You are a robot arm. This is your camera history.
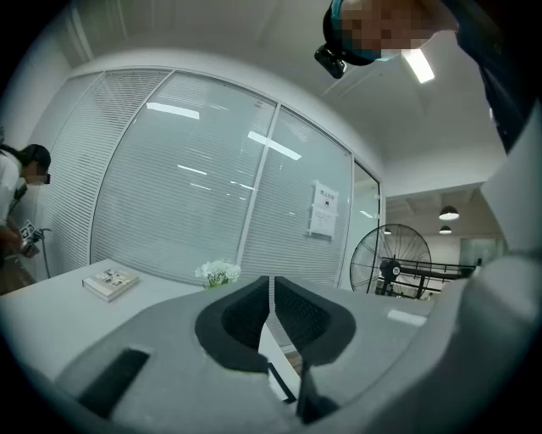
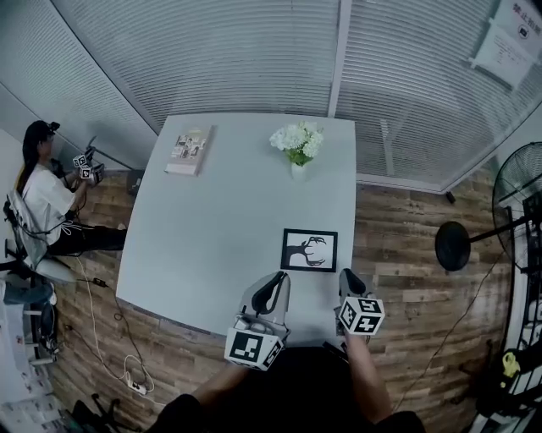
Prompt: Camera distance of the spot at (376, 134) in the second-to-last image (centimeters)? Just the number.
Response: 185.3

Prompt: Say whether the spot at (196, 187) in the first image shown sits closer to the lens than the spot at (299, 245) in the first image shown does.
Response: yes

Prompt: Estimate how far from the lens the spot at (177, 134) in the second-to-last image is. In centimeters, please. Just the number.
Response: 67.0

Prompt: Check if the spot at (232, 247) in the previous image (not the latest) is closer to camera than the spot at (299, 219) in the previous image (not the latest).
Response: yes

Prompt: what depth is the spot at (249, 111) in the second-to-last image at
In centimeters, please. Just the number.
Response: 88.7

